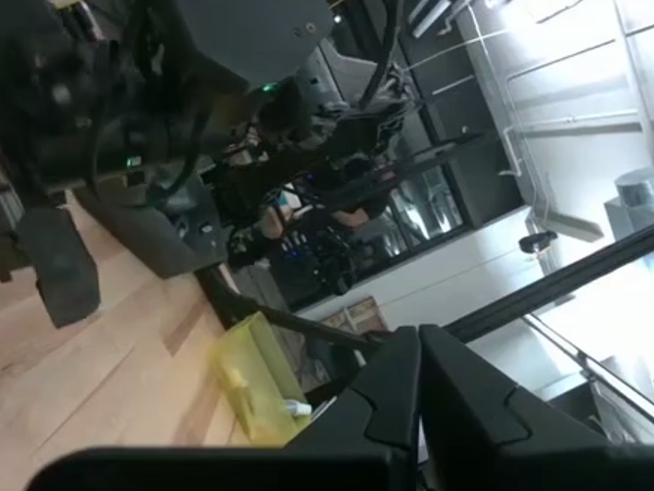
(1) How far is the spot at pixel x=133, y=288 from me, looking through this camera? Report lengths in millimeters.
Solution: roughly 569mm
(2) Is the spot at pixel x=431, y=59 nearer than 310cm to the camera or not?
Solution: no
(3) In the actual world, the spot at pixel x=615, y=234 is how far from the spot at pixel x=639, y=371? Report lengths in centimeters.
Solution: roughly 126.3cm
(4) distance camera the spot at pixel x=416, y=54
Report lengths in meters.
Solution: roughly 5.025m
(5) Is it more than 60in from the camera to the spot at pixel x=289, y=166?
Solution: no
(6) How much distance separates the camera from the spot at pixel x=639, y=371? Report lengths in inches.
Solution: roughly 143.7in
